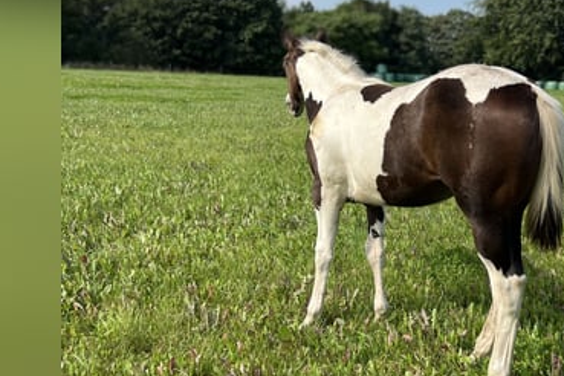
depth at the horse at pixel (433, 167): 3.1 m
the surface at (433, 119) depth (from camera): 3.0 m
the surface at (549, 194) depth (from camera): 2.9 m
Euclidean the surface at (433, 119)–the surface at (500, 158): 0.4 m
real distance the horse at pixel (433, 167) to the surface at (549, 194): 0.5 m
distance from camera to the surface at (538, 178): 2.9 m
